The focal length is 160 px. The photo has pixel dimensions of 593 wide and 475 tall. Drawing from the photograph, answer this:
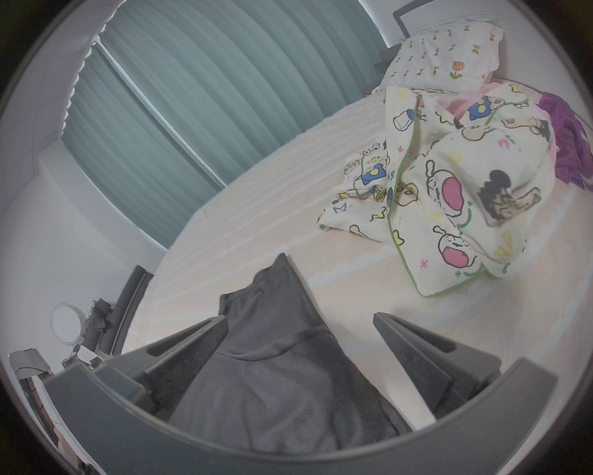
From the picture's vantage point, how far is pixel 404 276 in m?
0.129

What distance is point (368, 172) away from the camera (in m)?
0.189

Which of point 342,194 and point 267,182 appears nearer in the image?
point 342,194

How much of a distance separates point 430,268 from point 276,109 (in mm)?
1376

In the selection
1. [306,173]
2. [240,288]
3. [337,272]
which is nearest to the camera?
[337,272]

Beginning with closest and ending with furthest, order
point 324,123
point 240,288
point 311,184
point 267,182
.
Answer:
point 240,288 → point 311,184 → point 267,182 → point 324,123

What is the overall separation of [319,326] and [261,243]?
0.205m

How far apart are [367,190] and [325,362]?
18.8cm

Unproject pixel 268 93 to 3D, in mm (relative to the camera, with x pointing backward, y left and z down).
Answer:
(-926, 206, -1061)

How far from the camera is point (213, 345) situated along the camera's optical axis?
0.233 feet

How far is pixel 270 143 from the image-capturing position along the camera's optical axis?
3.946 ft

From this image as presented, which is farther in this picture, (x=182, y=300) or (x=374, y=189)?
(x=182, y=300)

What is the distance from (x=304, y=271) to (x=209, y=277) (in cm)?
25.8

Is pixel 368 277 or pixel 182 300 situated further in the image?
pixel 182 300

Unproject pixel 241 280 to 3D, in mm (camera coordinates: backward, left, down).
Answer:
(-264, 94, 74)

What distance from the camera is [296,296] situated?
0.169m

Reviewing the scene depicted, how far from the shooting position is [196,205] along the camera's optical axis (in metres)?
1.577

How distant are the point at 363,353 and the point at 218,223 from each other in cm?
60.9

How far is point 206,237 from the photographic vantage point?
0.564m

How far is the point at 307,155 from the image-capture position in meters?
0.502

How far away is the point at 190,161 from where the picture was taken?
4.046 feet

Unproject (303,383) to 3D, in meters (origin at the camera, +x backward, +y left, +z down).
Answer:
(-0.102, -0.006, 0.118)

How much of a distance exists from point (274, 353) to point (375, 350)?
0.297 feet
